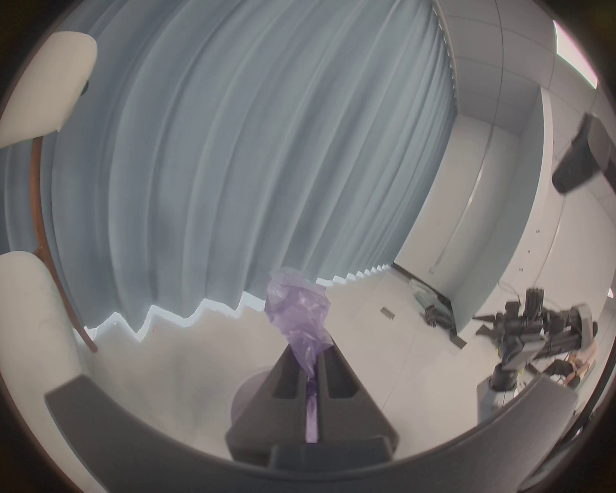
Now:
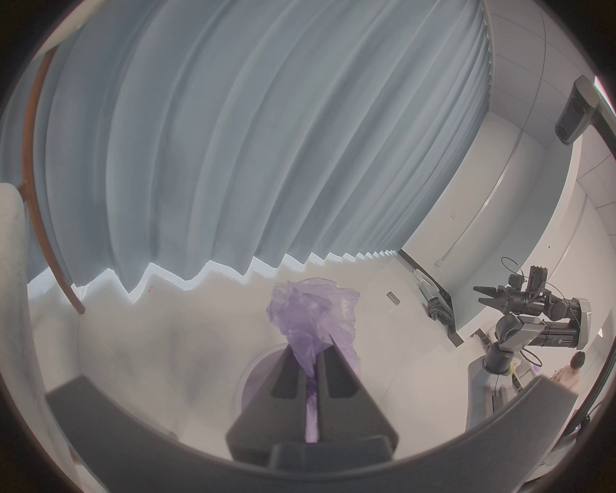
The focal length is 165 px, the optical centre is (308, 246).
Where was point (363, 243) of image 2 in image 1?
[351, 264]
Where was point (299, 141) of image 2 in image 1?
[265, 191]
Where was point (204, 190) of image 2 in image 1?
[191, 243]
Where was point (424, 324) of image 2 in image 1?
[422, 332]
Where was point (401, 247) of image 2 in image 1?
[393, 261]
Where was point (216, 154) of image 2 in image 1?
[197, 213]
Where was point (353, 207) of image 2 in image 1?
[332, 234]
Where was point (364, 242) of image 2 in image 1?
[352, 263]
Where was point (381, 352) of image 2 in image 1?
[378, 367]
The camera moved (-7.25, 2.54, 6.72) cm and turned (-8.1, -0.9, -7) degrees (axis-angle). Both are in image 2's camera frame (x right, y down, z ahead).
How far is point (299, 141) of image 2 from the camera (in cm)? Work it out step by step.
Same point in image 1: (265, 191)
Lens distortion: too large to triangulate
Depth by eye ≈ 38.6 cm
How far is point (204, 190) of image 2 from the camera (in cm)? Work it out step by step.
Same point in image 1: (191, 243)
Lens distortion: too large to triangulate
Depth by eye ≈ 34.2 cm
